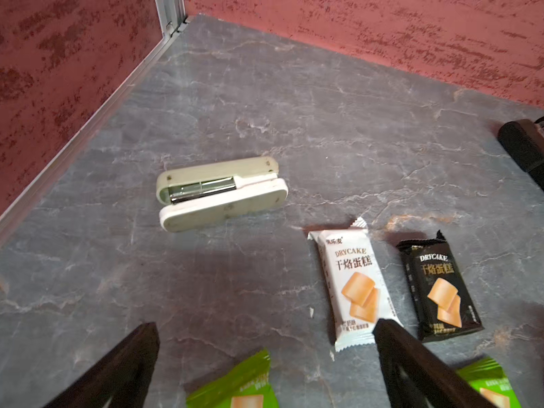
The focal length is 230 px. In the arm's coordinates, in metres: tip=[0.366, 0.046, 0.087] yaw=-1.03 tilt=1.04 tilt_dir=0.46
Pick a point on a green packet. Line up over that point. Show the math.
Green packet: pixel (232, 388)
Where the gripper would land: (253, 342)
Offset right in the picture: about -0.013 m
Offset up in the picture: about -0.023 m
Picture right, in the arm's axes = (cos(yaw), sin(yaw)) = (cos(-1.03), sin(-1.03)) = (0.515, -0.857)
Picture up, in the arm's axes = (-sin(yaw), cos(yaw)) = (0.857, 0.515)
Move = offset right * picture right + offset up * picture up = -0.013 * (0.515, -0.857) + (-0.023) * (0.857, 0.515) = (-0.026, -0.001) m
New position = tip + move = (0.366, 0.046) + (-0.026, -0.001) = (0.340, 0.045) m
Length of the move = sqrt((-0.026)^2 + (-0.001)^2) = 0.026 m
Lined up before the move (within 0.02 m)? 0.026 >= 0.02, so no
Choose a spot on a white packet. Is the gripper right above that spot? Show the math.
White packet: pixel (349, 283)
Where the gripper would land: (253, 342)
Offset right in the picture: about 0.070 m
Offset up in the picture: about 0.036 m
Picture right, in the arm's axes = (cos(yaw), sin(yaw)) = (cos(-1.03), sin(-1.03)) = (0.515, -0.857)
Picture up, in the arm's axes = (-sin(yaw), cos(yaw)) = (0.857, 0.515)
Move = offset right * picture right + offset up * picture up = 0.070 * (0.515, -0.857) + 0.036 * (0.857, 0.515) = (0.067, -0.041) m
New position = tip + move = (0.366, 0.046) + (0.067, -0.041) = (0.433, 0.005) m
Length of the move = sqrt(0.067^2 + (-0.041)^2) = 0.079 m
Lined up (within 0.02 m)? 0.079 >= 0.02, so no
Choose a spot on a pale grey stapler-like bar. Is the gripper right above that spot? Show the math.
Pale grey stapler-like bar: pixel (223, 192)
Where the gripper would land: (253, 342)
Offset right in the picture: about -0.029 m
Offset up in the picture: about 0.093 m
Picture right, in the arm's axes = (cos(yaw), sin(yaw)) = (cos(-1.03), sin(-1.03)) = (0.515, -0.857)
Picture up, in the arm's axes = (-sin(yaw), cos(yaw)) = (0.857, 0.515)
Move = offset right * picture right + offset up * picture up = -0.029 * (0.515, -0.857) + 0.093 * (0.857, 0.515) = (0.065, 0.073) m
New position = tip + move = (0.366, 0.046) + (0.065, 0.073) = (0.431, 0.119) m
Length of the move = sqrt(0.065^2 + 0.073^2) = 0.098 m
Lined up (within 0.02 m)? 0.098 >= 0.02, so no
